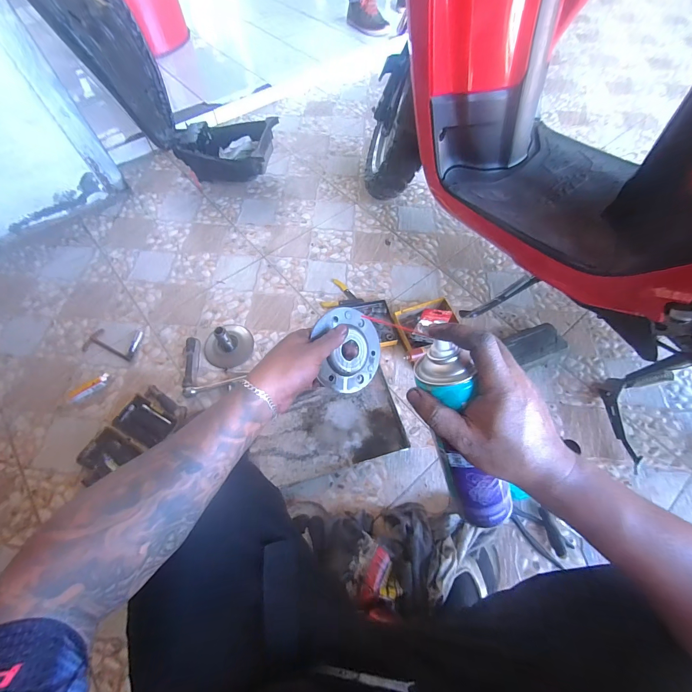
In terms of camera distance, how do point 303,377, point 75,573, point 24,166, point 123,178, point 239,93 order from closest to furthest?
point 75,573, point 303,377, point 24,166, point 123,178, point 239,93

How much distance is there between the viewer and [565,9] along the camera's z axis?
0.65 m

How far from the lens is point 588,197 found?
0.76 meters

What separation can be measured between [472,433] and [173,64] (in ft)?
7.83

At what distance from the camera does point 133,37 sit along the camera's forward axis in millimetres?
1010

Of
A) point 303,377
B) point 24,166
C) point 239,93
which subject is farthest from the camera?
point 239,93

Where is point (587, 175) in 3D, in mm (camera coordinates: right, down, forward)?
(591, -418, 806)

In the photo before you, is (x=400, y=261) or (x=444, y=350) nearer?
(x=444, y=350)

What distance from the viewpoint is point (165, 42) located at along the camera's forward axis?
1.67 meters

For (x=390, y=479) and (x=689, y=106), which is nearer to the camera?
(x=689, y=106)

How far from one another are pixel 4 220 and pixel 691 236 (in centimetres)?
175.5

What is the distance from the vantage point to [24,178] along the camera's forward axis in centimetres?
105.2

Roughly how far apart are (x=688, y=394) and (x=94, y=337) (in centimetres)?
167.2

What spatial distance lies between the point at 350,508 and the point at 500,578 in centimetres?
32.5

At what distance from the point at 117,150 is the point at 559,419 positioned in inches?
70.31

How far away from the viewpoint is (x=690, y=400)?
89.9 centimetres

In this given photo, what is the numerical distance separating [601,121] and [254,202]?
1594 millimetres

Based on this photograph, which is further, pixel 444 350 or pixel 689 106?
pixel 689 106

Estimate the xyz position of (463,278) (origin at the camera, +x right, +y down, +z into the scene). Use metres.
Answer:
(0.375, -0.214, 1.051)

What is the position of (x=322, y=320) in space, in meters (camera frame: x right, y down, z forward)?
(-0.029, -0.032, 0.408)

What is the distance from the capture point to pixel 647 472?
0.80m

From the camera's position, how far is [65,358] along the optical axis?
92.4cm

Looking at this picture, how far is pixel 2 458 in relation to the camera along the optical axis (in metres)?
0.81
